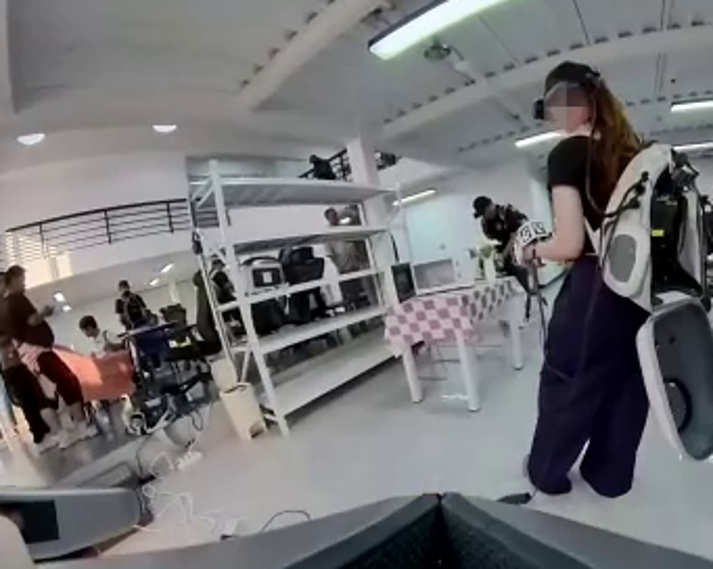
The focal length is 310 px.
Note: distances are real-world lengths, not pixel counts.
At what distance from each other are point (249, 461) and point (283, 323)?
1.824 meters

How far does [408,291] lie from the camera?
79.11 inches

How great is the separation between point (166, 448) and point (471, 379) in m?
2.239

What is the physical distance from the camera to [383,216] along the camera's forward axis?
394.3 centimetres

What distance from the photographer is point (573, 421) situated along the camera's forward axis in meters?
0.764

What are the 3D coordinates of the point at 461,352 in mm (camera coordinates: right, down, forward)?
(593, 385, 1721)

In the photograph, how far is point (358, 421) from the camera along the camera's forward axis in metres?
2.074

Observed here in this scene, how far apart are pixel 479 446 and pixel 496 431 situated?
157 millimetres

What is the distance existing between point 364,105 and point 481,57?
135.8cm

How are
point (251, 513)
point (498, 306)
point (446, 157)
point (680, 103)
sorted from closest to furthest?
point (251, 513), point (498, 306), point (680, 103), point (446, 157)

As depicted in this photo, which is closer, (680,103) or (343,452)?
(343,452)

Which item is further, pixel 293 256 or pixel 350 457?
pixel 293 256

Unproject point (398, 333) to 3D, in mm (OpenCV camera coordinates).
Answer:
(268, 320, 2066)

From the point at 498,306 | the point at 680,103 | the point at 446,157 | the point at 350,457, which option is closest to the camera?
the point at 350,457

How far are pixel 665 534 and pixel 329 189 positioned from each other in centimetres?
320.3

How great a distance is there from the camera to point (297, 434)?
2.141 meters

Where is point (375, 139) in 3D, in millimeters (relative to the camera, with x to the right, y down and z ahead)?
(179, -1885, 4107)

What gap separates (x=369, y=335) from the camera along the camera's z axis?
3.773 m

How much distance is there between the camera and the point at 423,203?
5773mm

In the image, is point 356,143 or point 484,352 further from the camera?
point 356,143

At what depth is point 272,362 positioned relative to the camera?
11.885ft

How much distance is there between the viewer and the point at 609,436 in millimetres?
755

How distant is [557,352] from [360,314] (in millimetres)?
2191
